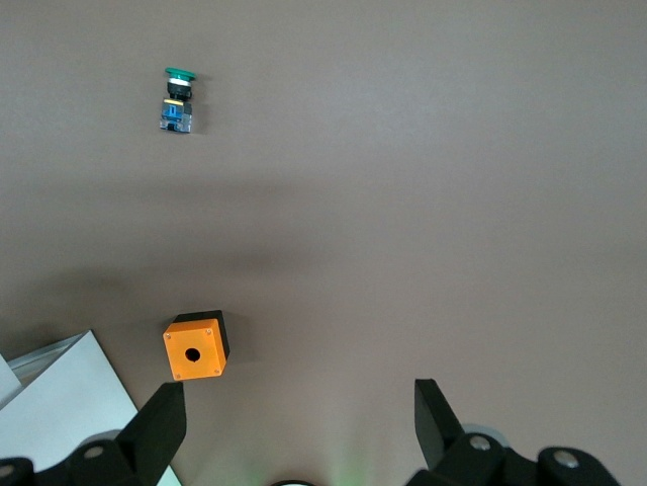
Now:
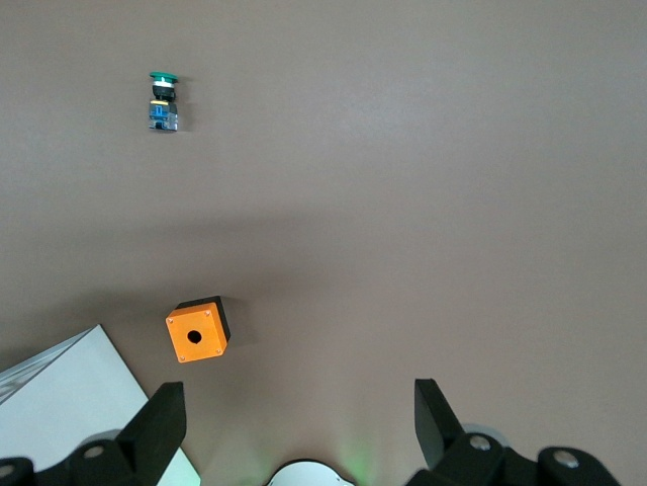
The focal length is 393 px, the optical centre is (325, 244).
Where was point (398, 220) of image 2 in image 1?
[418, 247]
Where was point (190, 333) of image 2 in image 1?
[188, 351]
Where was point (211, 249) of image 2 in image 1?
[217, 261]
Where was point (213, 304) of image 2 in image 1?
[215, 320]
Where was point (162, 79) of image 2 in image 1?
[178, 76]
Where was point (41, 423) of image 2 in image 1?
[22, 448]
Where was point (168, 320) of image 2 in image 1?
[165, 335]
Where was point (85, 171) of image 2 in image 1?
[86, 167]
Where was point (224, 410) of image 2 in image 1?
[217, 426]
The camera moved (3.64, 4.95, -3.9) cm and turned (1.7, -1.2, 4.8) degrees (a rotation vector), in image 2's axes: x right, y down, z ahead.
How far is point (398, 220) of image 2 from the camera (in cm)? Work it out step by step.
Match in image 1: (418, 247)
Lens distortion: small
Without the rotation = (418, 247) rotated by (-1.7, 1.2, -4.8) degrees = (427, 251)
Parallax in y = 251 - 220 = 31 px
Pixels from centre = 251 - 244 = 7 px
Depth = (focal length * move down - pixels from centre * move ahead) / parallax = (393 * 4.95 - 7 * (-3.9)) / 31 = (1945.35 - (-27.3)) / 31 = 1972.65 / 31 = 63.6 cm
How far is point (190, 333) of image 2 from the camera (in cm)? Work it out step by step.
Match in image 1: (188, 351)
Lens distortion: small
Without the rotation = (188, 351) rotated by (-1.7, 1.2, -4.8) degrees = (206, 374)
Parallax in y = 374 - 333 = 41 px
Pixels from centre = 374 - 244 = 130 px
Depth = (focal length * move down - pixels from centre * move ahead) / parallax = (393 * 4.95 - 130 * (-3.9)) / 41 = (1945.35 - (-507)) / 41 = 2452.35 / 41 = 59.8 cm
